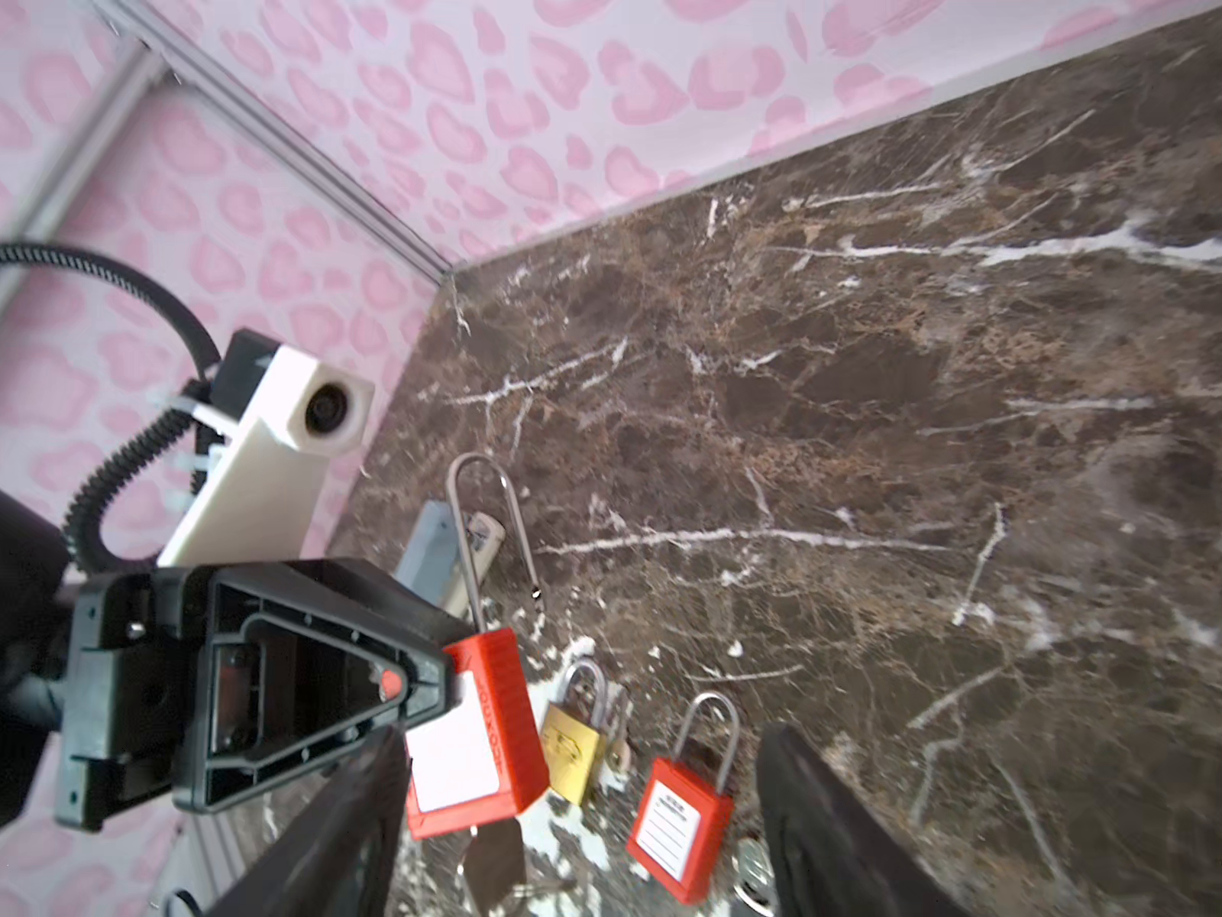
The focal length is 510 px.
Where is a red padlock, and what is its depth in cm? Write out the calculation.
Position in the image: (680, 829)
Edge pixels: (649, 782), (732, 807)
Apparent size = √((732 - 649)² + (807 - 782)²) = 87 px
Real size ≈ 4.1 cm
Distance = focal length · real size / apparent size = 510 · 4.1 / 87 = 24.0 cm
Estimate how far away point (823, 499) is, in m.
0.285
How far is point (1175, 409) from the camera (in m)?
0.207
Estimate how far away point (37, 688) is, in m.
0.186
